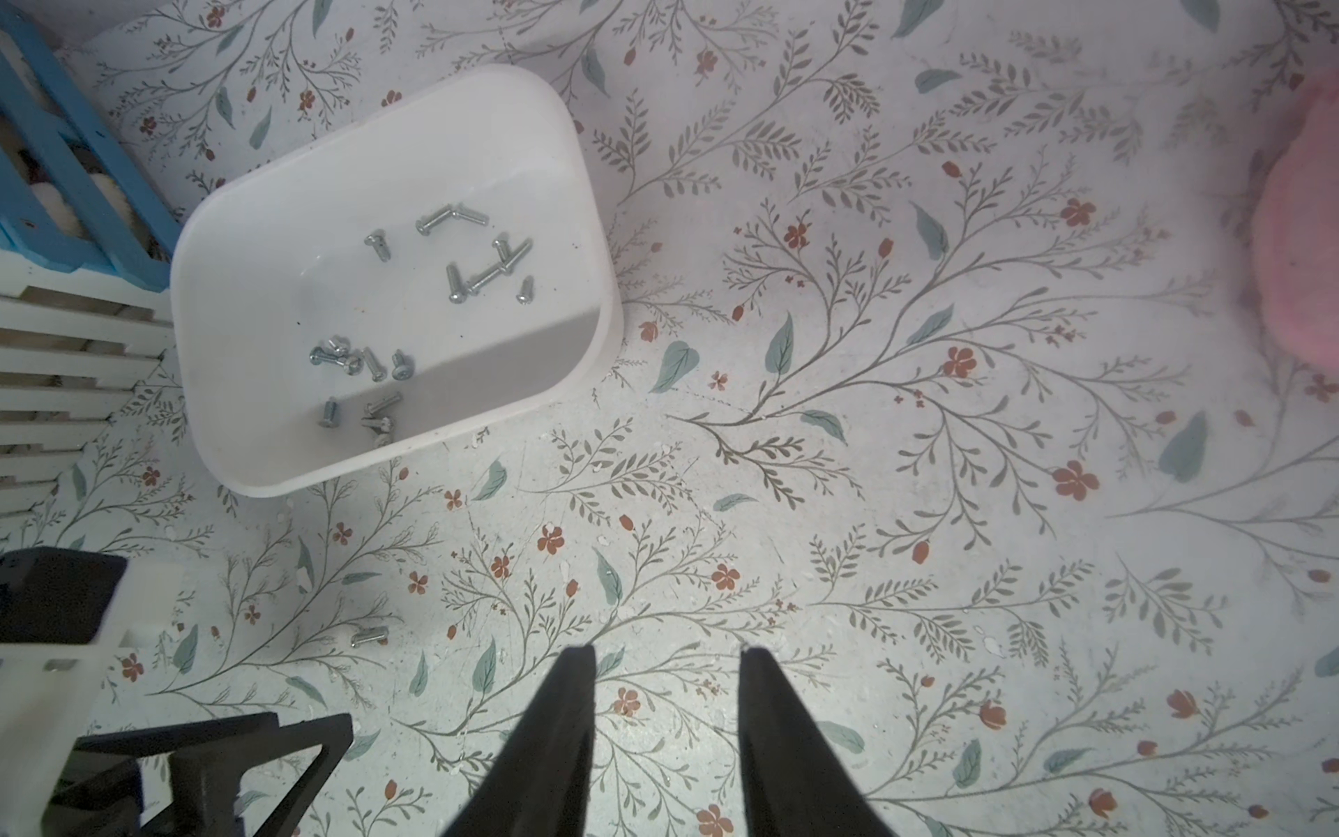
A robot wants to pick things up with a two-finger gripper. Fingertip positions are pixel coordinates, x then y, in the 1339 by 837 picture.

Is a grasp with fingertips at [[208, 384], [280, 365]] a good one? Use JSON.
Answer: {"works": true}

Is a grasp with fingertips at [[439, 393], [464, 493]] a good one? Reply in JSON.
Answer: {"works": true}

